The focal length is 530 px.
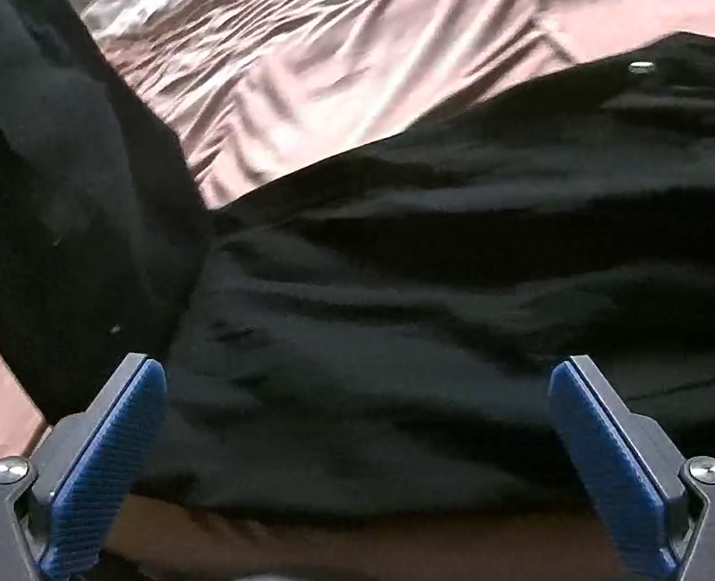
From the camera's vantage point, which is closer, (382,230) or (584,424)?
(584,424)

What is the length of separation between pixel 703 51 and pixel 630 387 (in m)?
0.205

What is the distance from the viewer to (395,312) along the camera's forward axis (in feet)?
0.841

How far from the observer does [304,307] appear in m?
0.278

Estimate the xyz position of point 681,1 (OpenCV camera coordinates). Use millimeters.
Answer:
(259, -217, 325)

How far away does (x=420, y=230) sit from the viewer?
0.272 meters

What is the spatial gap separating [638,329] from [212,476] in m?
0.194

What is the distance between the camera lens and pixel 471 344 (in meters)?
0.229

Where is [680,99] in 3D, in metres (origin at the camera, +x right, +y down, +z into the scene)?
(0.171, -0.094, 0.235)

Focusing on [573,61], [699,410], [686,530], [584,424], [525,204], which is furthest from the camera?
[573,61]

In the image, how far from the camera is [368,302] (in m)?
0.263

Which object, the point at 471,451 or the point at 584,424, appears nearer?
the point at 584,424

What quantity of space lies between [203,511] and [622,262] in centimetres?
21.9

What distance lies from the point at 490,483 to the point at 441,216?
13.4 cm

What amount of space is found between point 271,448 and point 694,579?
0.654ft

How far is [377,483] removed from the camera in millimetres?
207

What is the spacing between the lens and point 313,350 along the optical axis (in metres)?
0.253

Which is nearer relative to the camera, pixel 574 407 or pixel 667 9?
pixel 574 407

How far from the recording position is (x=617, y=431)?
0.089 m

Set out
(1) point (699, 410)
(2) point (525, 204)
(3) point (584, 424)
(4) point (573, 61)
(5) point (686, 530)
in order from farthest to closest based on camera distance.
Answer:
(4) point (573, 61)
(2) point (525, 204)
(1) point (699, 410)
(3) point (584, 424)
(5) point (686, 530)

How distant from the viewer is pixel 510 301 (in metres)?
0.235

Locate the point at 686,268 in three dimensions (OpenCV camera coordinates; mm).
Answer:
(136, -5, 196)
